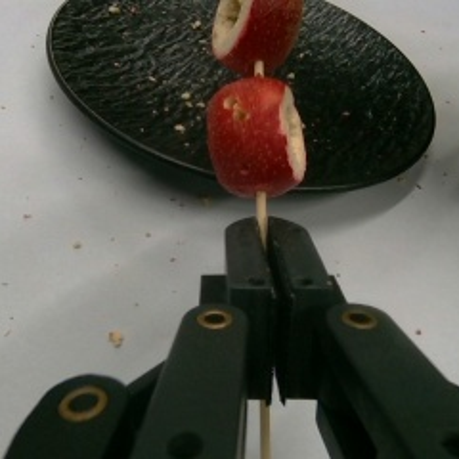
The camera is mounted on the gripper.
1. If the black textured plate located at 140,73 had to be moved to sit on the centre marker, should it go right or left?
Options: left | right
right
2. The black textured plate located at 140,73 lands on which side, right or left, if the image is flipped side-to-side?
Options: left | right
right
